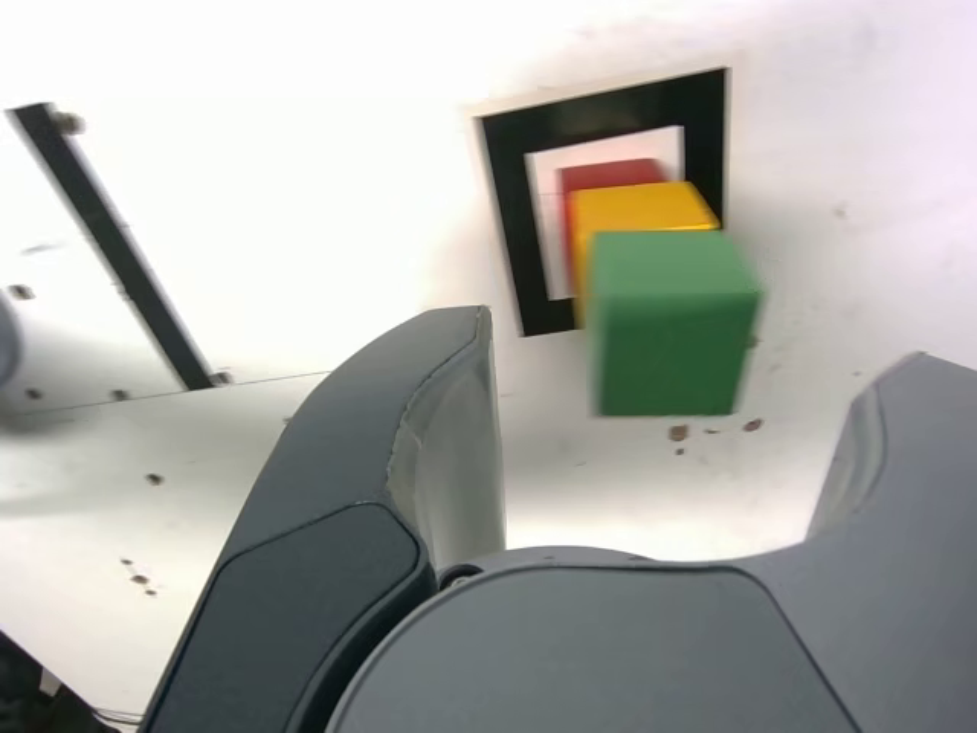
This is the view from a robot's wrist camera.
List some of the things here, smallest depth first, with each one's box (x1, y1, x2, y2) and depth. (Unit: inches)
- yellow cube: [571, 182, 719, 325]; 7.6 in
- red cube: [559, 159, 667, 283]; 9.7 in

